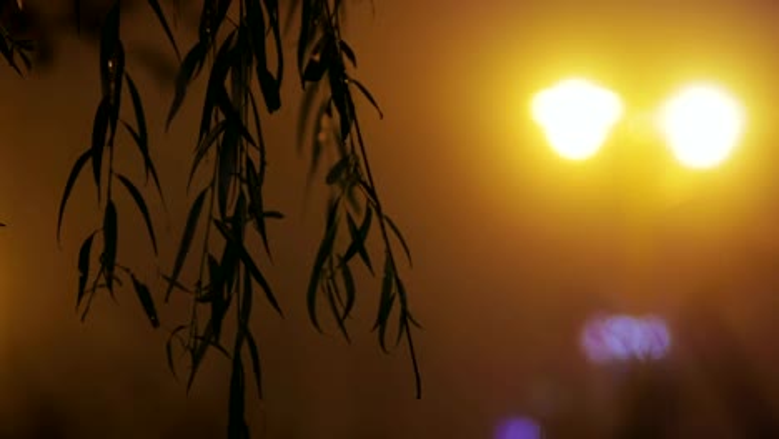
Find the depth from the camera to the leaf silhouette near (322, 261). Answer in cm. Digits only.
93.4
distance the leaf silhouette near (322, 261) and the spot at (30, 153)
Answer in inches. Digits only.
14.6
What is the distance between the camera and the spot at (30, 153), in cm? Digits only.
116.0
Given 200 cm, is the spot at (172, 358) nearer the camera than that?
Yes.
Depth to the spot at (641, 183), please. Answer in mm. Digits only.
1168
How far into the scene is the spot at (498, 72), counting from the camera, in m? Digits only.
1.176
